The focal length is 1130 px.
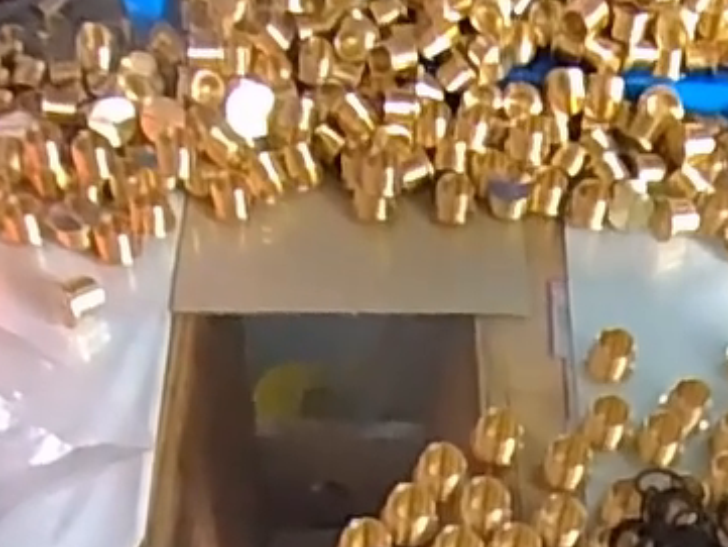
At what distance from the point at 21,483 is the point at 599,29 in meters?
0.358

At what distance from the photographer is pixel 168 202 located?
532mm

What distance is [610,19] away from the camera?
1.805 feet

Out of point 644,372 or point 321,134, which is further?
point 321,134

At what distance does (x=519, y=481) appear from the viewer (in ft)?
1.478

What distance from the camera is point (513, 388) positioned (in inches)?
18.92

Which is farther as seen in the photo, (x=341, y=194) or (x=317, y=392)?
(x=317, y=392)

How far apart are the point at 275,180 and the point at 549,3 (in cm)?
16.5

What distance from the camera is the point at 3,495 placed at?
328 millimetres

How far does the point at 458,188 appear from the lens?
53.2cm

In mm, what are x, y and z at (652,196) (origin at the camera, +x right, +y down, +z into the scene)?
(135, -36, 524)

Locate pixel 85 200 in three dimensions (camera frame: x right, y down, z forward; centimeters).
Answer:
(-12.7, -3.3, 52.7)

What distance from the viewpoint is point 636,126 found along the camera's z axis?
0.547 meters

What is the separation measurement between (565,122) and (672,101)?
54mm

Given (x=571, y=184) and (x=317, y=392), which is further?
(x=317, y=392)

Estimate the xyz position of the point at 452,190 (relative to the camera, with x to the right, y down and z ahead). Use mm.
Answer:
(42, -39, 532)

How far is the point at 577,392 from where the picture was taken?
0.477m

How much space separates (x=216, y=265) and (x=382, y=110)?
107mm

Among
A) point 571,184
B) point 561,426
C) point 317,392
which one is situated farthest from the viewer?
point 317,392

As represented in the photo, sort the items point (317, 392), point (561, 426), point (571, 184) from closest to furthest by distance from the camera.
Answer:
point (561, 426) < point (571, 184) < point (317, 392)

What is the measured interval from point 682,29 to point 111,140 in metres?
0.281

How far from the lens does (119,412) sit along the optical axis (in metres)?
0.465

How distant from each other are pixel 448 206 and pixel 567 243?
2.37 inches
